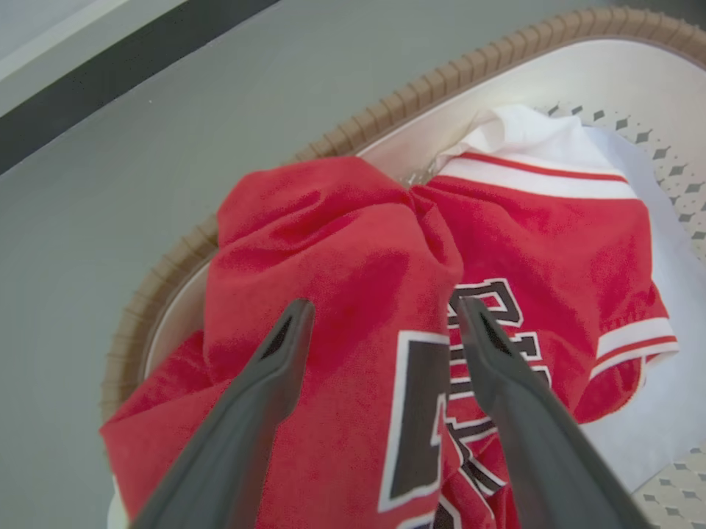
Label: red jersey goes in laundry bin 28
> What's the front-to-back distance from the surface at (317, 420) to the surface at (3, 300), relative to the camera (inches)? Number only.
8.1
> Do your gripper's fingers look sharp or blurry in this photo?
Blurry
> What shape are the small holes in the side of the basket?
Diamond-shaped
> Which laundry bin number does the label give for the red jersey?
Bin 28
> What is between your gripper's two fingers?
Red fabric with black and white markings is between the fingers.
